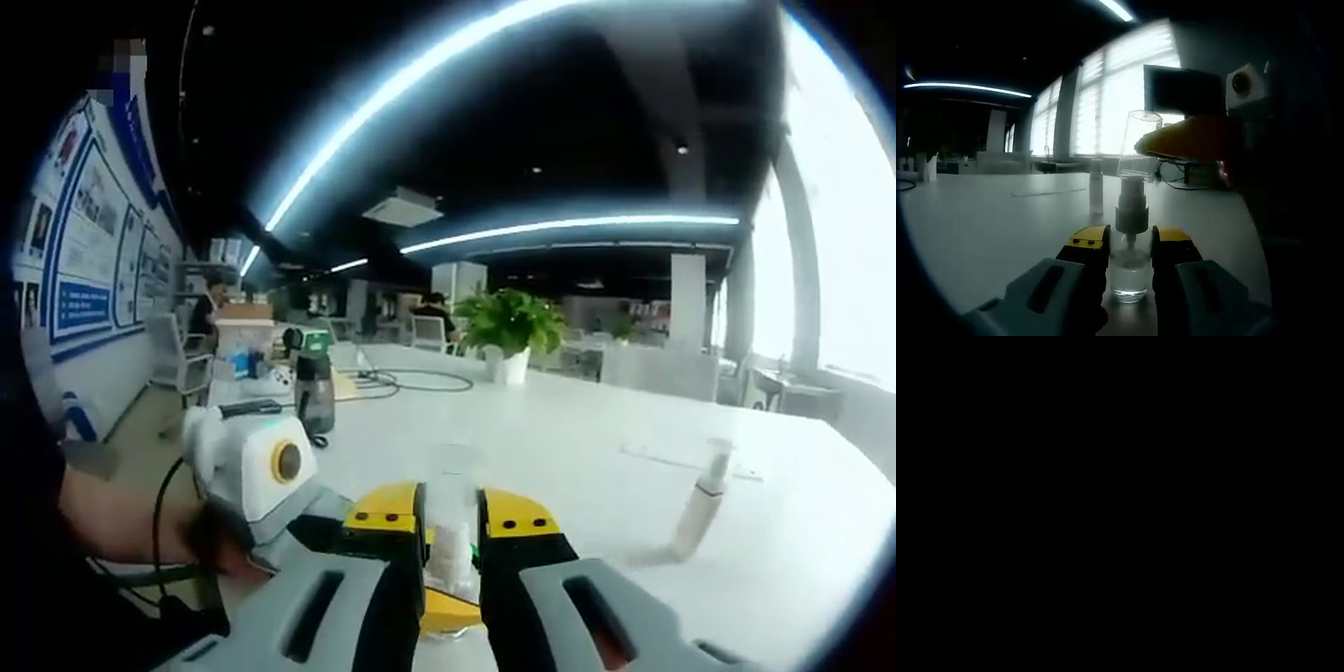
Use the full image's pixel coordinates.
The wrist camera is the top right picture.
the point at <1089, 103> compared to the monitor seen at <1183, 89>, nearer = The monitor seen at <1183, 89>.
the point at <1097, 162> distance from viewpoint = 31.5cm.
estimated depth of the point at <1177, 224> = 24.7cm.
